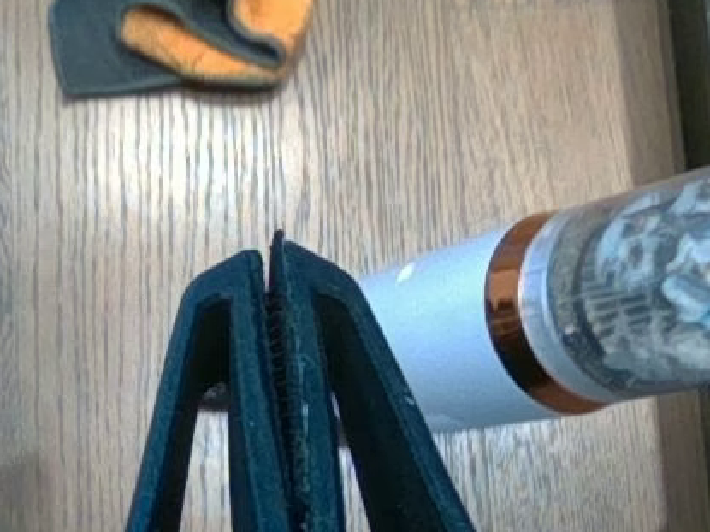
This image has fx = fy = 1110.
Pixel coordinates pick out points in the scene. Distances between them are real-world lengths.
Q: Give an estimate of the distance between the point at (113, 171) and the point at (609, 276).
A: 33.0 centimeters.
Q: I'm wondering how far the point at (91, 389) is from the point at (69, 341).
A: 2.9 centimeters.
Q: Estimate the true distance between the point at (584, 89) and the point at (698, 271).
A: 34.1 centimeters.
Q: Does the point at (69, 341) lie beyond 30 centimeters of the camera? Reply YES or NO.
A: YES.
